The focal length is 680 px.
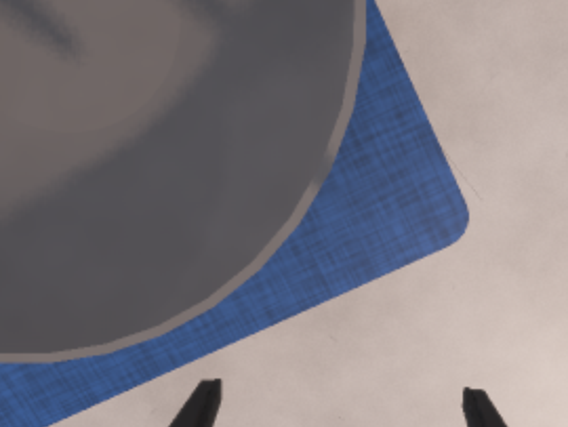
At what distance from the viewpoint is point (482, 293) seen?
250 mm

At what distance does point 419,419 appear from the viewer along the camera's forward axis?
266 millimetres

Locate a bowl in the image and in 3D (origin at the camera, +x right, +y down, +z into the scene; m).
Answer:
(55, 57), at (-0.076, -0.052, 0.231)

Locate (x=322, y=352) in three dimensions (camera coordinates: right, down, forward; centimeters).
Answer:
(1.5, 5.3, 26.0)

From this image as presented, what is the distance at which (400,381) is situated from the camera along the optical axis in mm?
262

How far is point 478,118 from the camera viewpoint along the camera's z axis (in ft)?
0.763

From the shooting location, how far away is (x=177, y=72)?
9.04 inches

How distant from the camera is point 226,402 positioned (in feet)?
0.880

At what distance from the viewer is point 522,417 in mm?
263

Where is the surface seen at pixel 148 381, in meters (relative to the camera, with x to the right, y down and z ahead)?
(-0.052, 0.065, 0.268)

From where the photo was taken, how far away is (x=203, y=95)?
229mm
